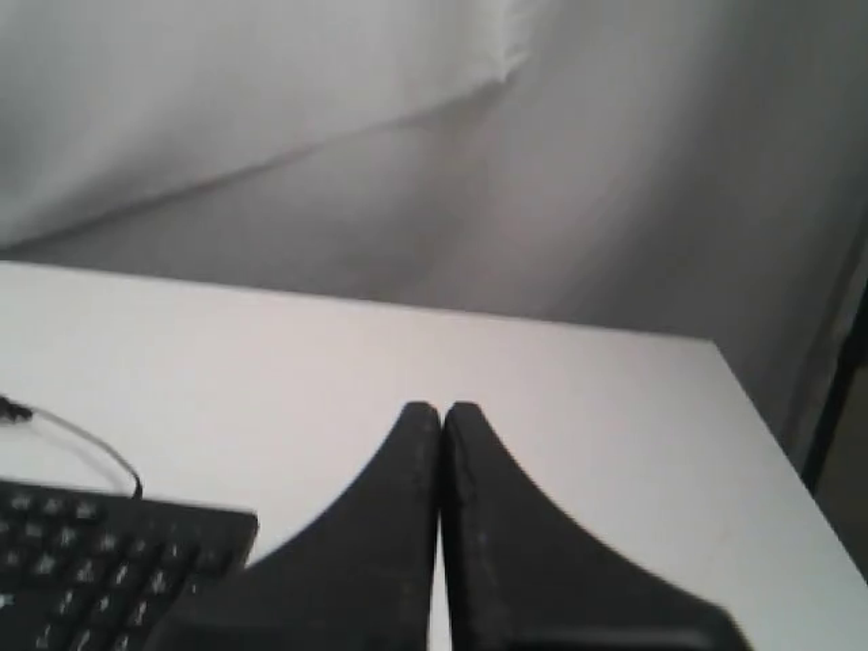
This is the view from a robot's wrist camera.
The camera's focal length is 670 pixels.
Sideways move to line up with the keyboard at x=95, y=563, please. Roughly is fine.
left 0.18 metres
What's the along-axis gap between the gripper tips and the keyboard? Roughly is fine.
roughly 0.19 metres
